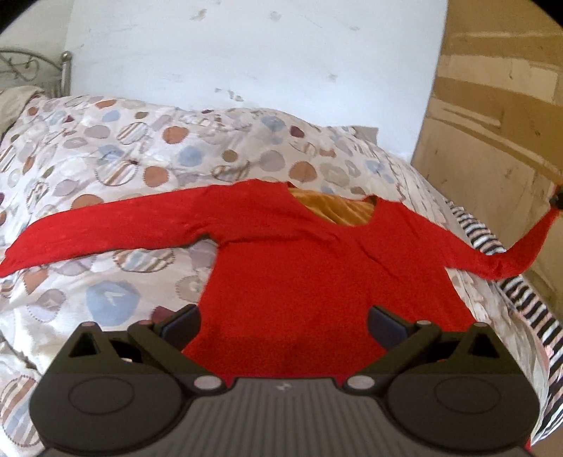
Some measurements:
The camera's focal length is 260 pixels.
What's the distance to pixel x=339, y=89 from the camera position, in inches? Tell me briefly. The camera is separated from pixel x=339, y=89 by 48.0 inches.
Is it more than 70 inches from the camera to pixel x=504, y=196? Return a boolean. False
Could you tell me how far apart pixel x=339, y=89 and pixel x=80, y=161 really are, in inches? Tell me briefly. The distance separating pixel x=339, y=89 and pixel x=80, y=161 is roughly 50.7 inches.
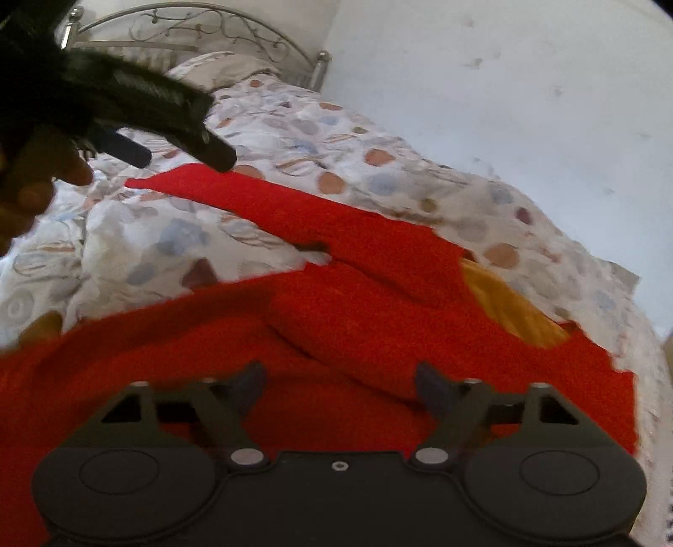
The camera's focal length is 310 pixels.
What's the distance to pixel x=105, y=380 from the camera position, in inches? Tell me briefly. The camera is separated from pixel x=105, y=380 by 5.9 inches.
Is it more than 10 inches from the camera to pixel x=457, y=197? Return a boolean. True
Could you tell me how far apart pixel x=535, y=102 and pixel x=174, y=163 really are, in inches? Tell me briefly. The distance separating pixel x=535, y=102 and pixel x=174, y=163 is roughly 53.4 inches.
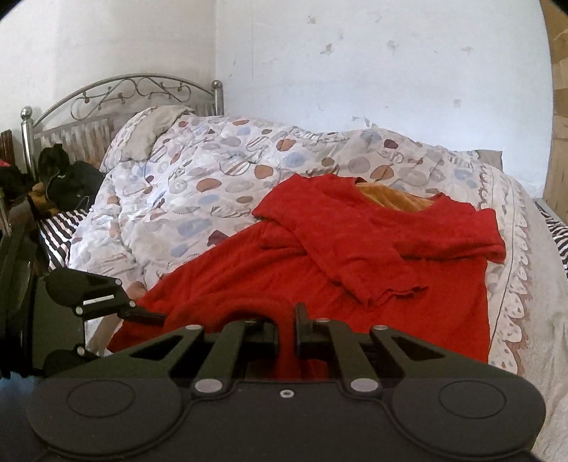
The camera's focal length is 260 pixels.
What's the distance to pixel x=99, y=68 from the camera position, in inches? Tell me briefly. The camera is separated from pixel x=99, y=68 by 39.4 inches.
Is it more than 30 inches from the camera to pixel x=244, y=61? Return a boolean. True
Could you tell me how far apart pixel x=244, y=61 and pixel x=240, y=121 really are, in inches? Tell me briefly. The distance separating pixel x=244, y=61 and pixel x=240, y=121 is roughly 44.9 inches.
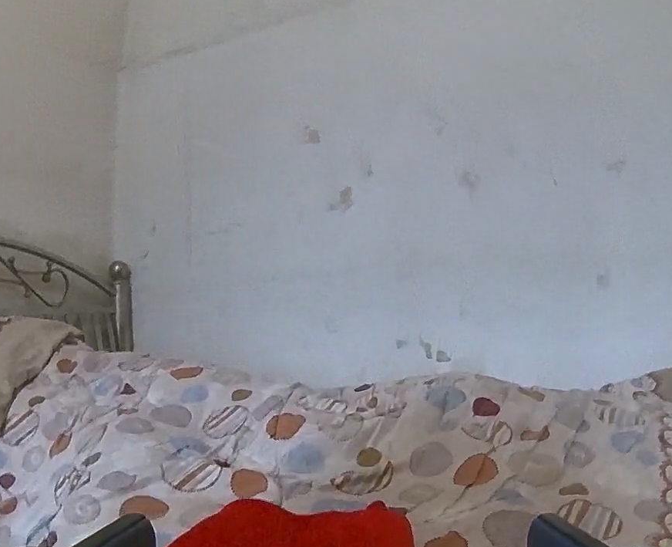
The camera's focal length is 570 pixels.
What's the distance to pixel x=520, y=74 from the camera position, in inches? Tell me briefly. The camera is separated from pixel x=520, y=74 by 63.7 inches.
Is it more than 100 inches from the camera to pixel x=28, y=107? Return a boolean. False
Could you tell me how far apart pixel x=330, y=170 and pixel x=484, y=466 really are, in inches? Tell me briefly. The distance separating pixel x=330, y=170 and pixel x=484, y=466 is roughly 51.6 inches.
